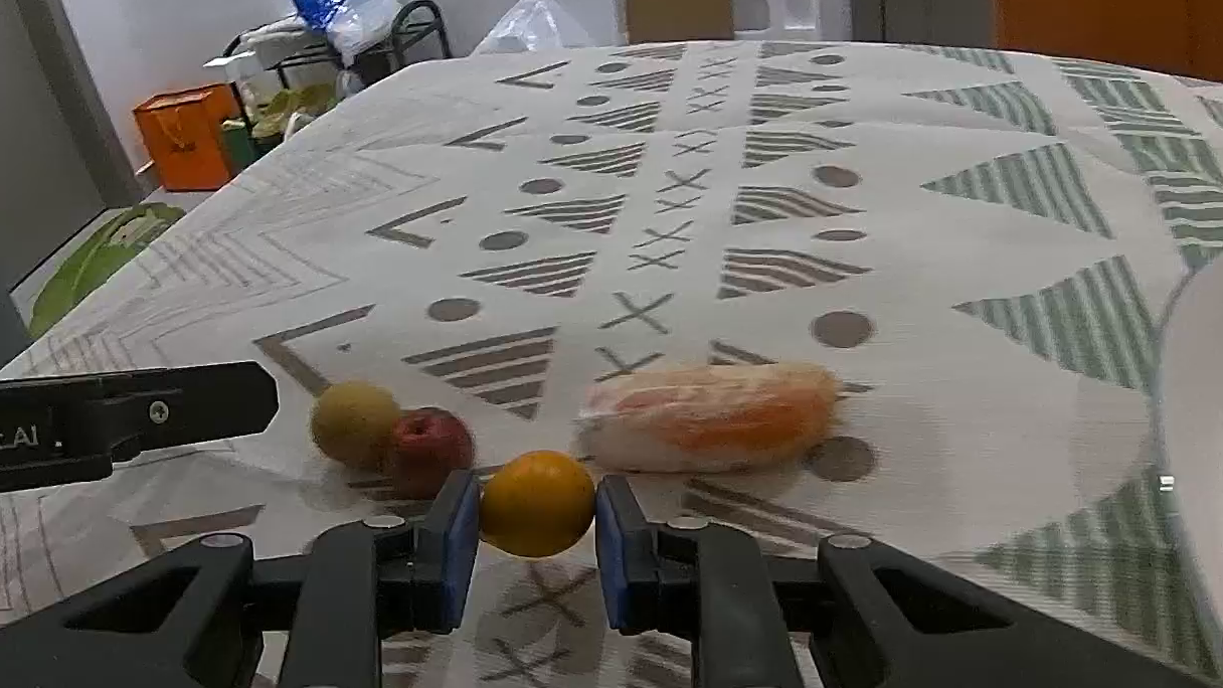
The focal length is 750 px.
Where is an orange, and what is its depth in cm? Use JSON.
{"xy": [540, 497], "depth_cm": 12.7}
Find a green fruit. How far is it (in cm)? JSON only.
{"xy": [350, 424], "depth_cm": 20.1}
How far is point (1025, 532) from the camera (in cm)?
14.2
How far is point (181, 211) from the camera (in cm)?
227.3
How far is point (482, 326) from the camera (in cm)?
23.9
